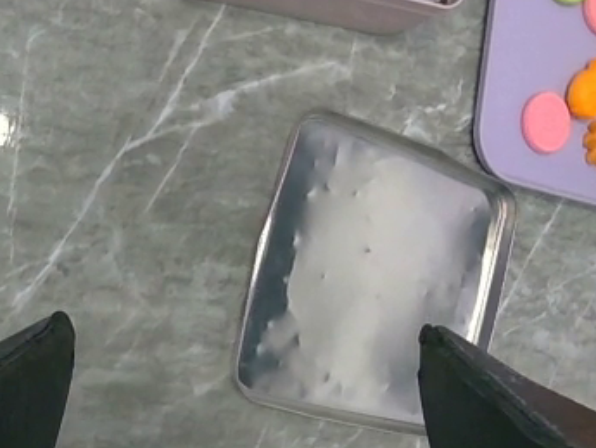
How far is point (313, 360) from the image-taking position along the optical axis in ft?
1.404

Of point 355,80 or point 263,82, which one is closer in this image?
point 263,82

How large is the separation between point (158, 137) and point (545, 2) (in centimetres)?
31.8

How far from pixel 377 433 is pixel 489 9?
0.308 metres

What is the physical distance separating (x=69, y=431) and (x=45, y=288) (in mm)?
80

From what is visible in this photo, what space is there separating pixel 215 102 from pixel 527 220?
257 mm

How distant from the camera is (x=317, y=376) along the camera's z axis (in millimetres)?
429

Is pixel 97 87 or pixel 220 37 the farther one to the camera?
pixel 220 37

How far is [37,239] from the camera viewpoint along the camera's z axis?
35.5 cm

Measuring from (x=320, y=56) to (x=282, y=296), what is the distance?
15.4 cm

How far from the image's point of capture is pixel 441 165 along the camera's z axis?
0.475m

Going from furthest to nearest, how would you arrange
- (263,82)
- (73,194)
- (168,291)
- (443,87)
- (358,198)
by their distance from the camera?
(443,87), (358,198), (263,82), (168,291), (73,194)

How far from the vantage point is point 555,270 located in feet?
1.726

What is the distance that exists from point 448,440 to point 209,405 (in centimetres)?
29.1

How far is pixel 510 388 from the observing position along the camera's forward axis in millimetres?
104

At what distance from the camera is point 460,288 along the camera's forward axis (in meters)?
0.482

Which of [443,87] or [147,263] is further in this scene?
[443,87]

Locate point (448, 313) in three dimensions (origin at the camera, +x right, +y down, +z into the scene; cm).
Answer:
(10.5, 6.3, 47.7)

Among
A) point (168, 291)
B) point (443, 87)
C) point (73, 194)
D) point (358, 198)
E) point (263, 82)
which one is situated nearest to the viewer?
point (73, 194)

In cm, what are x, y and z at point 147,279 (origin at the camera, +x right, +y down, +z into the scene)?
(-8.6, 3.2, 38.1)

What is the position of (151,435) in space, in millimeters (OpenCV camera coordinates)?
(-84, 121, 381)

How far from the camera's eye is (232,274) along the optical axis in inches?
15.95

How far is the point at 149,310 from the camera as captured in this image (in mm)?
382
